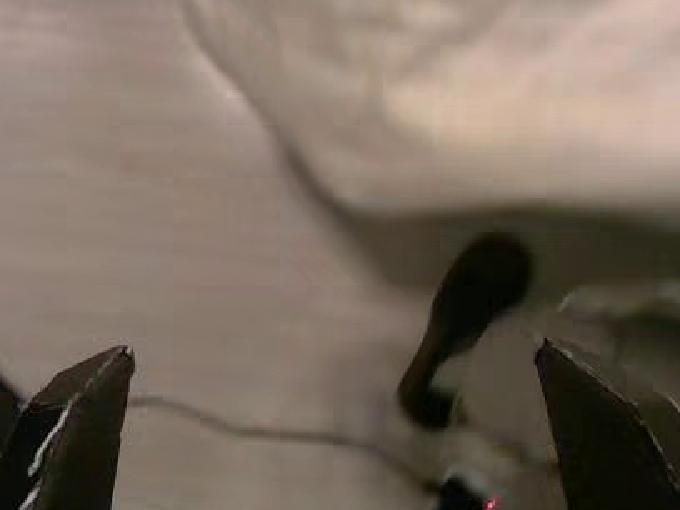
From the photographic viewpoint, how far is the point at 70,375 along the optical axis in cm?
8.5

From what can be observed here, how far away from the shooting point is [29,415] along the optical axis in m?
0.074

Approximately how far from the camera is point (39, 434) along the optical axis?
70mm

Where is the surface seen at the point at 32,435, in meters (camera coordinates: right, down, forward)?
(-0.033, 0.019, 0.070)

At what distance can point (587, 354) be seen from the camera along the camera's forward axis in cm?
10.5

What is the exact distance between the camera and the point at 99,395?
80 millimetres

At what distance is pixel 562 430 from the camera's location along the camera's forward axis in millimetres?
104

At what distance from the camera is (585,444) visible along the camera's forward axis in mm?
98

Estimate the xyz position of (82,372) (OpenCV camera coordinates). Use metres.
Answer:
(-0.033, 0.015, 0.084)

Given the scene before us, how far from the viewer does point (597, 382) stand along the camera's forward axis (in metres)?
0.095

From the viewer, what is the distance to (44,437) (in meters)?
0.069
